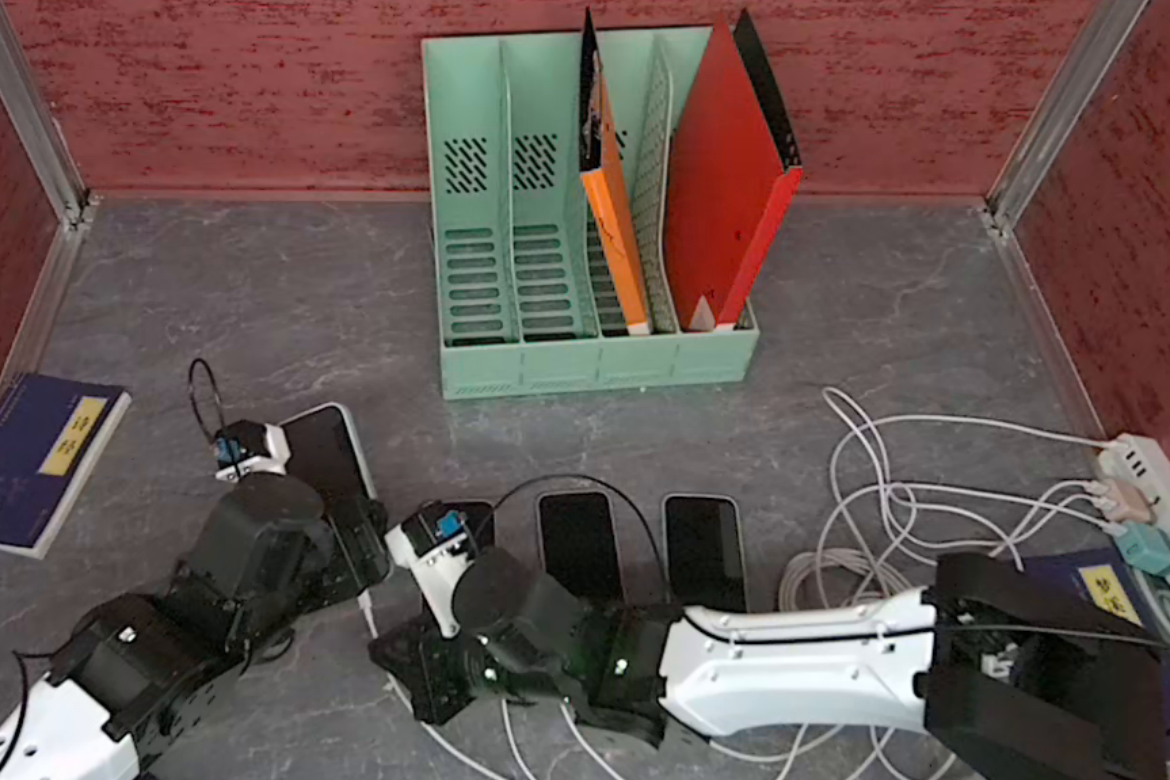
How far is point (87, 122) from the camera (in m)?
1.182
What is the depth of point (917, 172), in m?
1.243
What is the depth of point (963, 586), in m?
0.487
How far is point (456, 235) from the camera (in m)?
1.186
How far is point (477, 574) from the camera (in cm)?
65.6
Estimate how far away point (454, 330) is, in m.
1.097
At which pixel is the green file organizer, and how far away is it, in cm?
(529, 304), 112.8 cm
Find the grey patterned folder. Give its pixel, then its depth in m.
(658, 94), 1.049 m
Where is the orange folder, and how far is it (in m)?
(599, 167), 0.829 m
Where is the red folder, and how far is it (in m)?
(725, 229), 0.925 m
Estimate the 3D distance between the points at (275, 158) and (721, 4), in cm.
56.6
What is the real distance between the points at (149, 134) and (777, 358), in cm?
79.0
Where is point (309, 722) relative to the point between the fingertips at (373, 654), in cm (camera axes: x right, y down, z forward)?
-6.0, 7.5, 4.7
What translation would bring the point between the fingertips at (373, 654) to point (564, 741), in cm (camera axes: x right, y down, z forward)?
15.8, 8.7, 3.7
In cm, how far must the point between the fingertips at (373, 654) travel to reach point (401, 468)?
23.1
